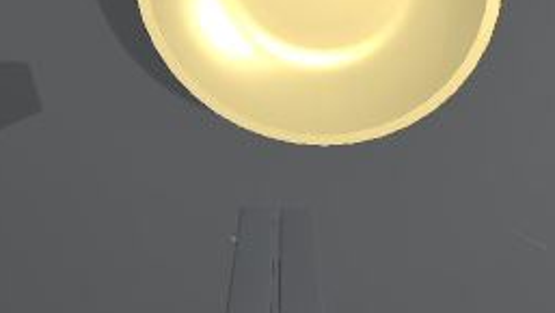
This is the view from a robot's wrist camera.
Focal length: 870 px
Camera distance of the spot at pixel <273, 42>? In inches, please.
8.7 inches
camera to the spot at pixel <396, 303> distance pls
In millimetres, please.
268 millimetres
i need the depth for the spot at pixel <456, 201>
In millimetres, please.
245 millimetres
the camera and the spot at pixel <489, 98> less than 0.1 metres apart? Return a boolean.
false
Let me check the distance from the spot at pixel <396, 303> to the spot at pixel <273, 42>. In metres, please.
0.096 metres
